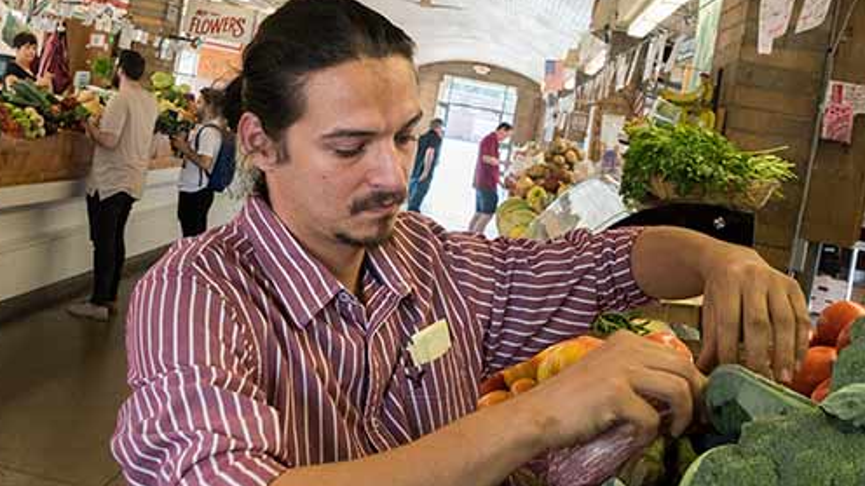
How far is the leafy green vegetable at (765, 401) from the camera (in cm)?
109.0
